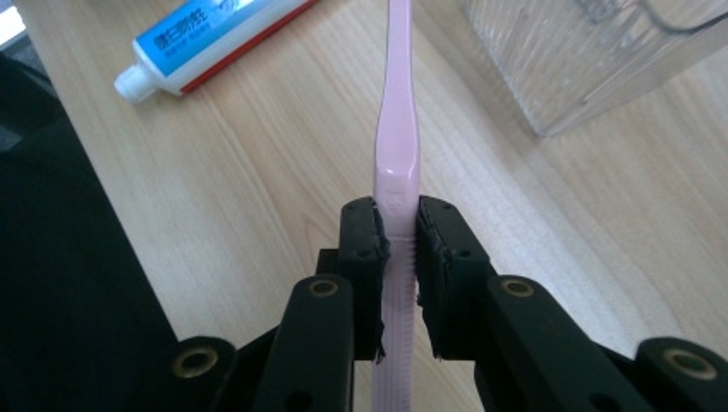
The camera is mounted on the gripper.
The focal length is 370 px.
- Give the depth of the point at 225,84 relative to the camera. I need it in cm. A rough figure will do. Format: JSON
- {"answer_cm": 24}
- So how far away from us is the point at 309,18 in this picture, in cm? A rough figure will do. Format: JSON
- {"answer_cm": 24}
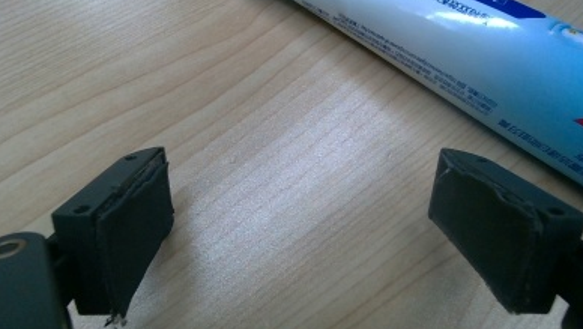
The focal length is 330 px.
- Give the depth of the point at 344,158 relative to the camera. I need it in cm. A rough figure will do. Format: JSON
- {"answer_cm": 12}
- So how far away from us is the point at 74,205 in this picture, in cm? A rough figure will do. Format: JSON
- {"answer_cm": 6}
